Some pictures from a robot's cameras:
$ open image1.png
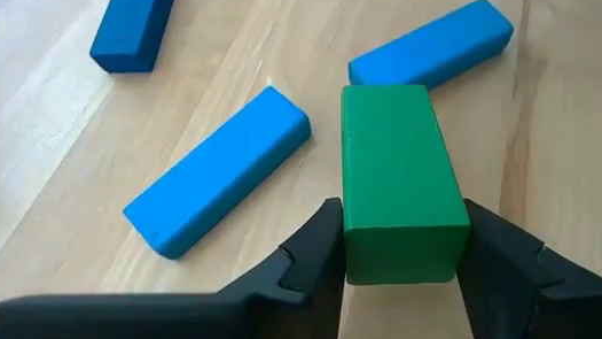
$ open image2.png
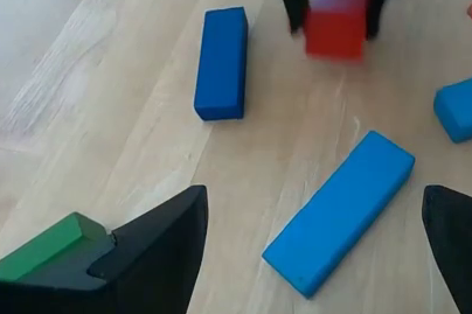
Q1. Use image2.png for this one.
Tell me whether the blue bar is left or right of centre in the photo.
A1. right

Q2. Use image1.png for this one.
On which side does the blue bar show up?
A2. left

